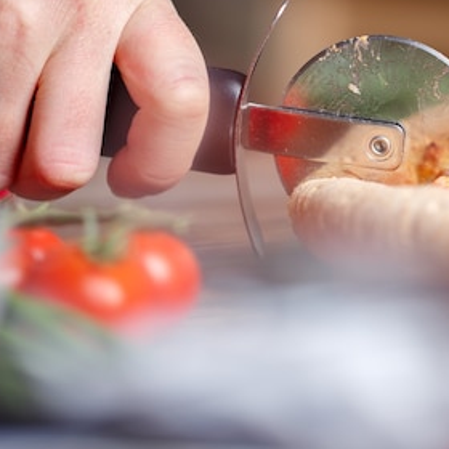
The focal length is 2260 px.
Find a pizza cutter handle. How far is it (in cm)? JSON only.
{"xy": [214, 129], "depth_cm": 72.8}
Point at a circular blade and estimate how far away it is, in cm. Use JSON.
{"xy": [398, 101], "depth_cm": 70.6}
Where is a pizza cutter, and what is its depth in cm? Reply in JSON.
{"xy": [339, 121], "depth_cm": 70.4}
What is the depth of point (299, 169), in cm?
72.2
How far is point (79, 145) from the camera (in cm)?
72.3
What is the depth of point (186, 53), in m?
0.73
